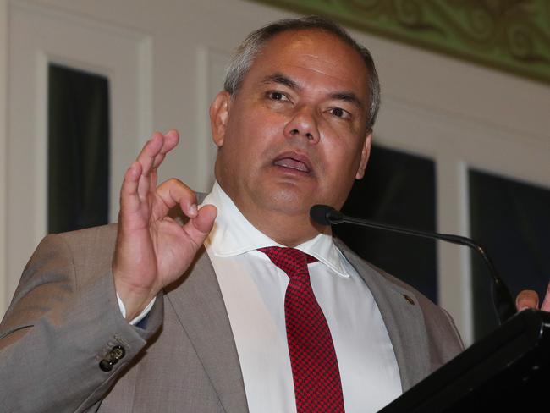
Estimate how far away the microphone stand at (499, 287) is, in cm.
388.5
